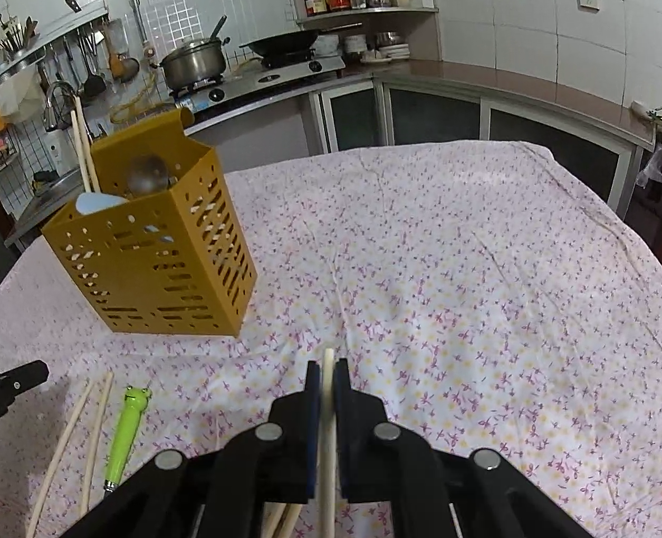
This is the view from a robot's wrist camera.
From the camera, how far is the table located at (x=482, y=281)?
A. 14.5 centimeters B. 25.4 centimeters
B.
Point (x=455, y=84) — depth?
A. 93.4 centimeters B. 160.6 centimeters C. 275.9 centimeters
A.
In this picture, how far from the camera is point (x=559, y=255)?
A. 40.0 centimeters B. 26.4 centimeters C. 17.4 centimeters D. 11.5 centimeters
B.
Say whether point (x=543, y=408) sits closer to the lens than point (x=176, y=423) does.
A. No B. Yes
B.
